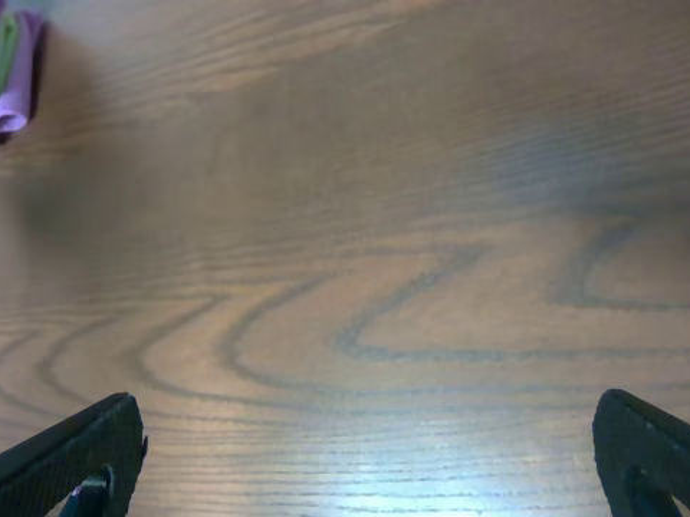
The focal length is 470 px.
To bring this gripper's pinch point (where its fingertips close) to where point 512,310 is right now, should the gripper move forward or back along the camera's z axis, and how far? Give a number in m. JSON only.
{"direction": "forward", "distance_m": 0.168}

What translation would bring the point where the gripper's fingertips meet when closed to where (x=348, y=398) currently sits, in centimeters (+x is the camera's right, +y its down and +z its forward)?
(-0.1, 5.4, 20.1)

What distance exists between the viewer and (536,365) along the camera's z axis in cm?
25.2

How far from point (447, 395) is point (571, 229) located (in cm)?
11.8

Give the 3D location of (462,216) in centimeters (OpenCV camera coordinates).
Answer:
(7.3, -2.6, 28.7)

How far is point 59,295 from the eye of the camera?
0.44 meters

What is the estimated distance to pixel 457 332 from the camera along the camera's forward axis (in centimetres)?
27.4

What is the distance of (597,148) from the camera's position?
0.26 m

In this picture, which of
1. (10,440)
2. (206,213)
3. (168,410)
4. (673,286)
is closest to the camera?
(673,286)

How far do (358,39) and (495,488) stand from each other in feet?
1.03

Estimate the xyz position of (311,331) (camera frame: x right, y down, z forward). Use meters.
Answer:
(-0.022, 0.049, 0.317)

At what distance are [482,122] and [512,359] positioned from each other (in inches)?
5.82

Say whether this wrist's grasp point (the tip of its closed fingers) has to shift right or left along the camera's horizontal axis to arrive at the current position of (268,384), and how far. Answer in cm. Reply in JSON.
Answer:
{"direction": "left", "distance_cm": 5.6}

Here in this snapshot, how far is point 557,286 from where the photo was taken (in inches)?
10.04

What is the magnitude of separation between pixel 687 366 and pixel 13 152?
0.64 m

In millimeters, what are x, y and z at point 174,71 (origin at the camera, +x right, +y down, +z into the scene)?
(-157, -174, 435)

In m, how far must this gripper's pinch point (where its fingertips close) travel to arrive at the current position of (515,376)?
0.19

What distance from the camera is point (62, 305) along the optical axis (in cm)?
43.6

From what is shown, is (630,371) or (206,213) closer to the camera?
(630,371)

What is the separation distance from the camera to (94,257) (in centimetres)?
43.0

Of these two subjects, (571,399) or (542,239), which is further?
(542,239)

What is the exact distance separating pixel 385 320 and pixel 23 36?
53.7 cm

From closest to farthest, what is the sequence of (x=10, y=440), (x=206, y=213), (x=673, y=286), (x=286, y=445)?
1. (x=673, y=286)
2. (x=286, y=445)
3. (x=206, y=213)
4. (x=10, y=440)

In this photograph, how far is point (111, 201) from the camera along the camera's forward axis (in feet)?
1.43

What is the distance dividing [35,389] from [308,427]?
286 mm

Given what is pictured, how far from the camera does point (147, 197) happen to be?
41.5 centimetres

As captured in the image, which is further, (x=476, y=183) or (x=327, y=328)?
(x=327, y=328)
